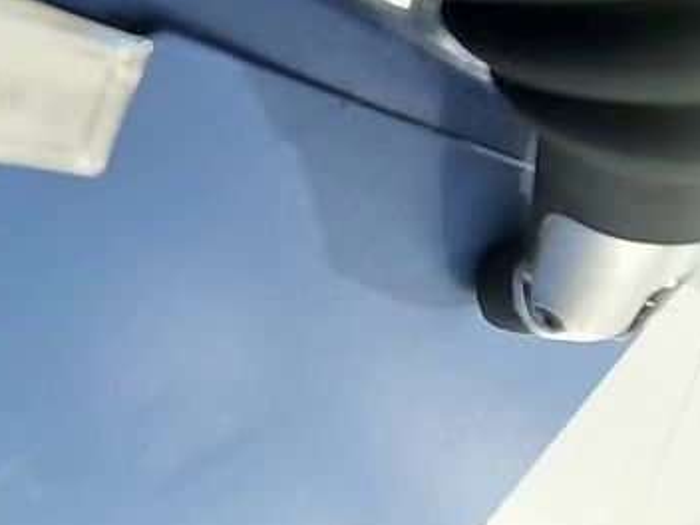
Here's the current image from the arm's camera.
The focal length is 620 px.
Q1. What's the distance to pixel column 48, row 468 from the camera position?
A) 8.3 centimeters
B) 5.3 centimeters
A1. A) 8.3 centimeters

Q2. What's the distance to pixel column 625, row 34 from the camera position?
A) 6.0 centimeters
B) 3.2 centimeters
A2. A) 6.0 centimeters

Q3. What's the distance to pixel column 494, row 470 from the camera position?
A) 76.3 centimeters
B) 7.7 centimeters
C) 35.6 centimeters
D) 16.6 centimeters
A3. D) 16.6 centimeters

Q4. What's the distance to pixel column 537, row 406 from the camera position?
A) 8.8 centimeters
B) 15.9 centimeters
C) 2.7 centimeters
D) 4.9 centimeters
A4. B) 15.9 centimeters

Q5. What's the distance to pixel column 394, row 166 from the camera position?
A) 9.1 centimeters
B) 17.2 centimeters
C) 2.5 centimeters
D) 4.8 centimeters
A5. A) 9.1 centimeters

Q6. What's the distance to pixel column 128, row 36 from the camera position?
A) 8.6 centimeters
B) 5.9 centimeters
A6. B) 5.9 centimeters

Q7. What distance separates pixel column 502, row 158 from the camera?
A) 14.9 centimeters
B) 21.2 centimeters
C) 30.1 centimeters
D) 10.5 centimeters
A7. D) 10.5 centimeters

